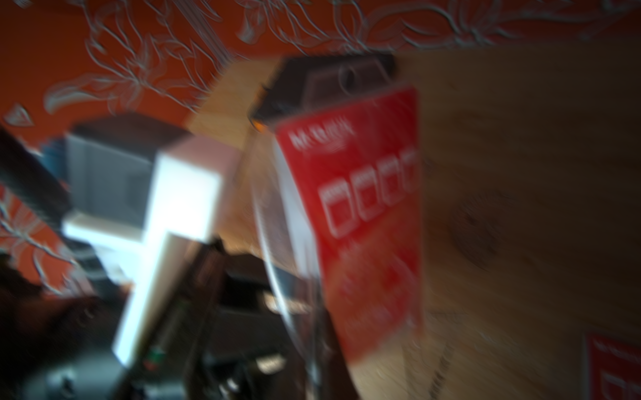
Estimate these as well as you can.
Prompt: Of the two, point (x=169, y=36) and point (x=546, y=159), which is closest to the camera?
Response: Point (x=546, y=159) is closer to the camera.

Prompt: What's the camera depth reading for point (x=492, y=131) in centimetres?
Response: Roughly 33.2 centimetres.

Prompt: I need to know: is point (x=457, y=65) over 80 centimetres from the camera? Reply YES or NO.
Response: NO.

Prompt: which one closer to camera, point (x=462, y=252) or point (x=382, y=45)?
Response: The nearer one is point (x=462, y=252).

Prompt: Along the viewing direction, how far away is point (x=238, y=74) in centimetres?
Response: Its depth is about 71.9 centimetres.

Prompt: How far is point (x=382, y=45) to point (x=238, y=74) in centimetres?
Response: 45.1 centimetres

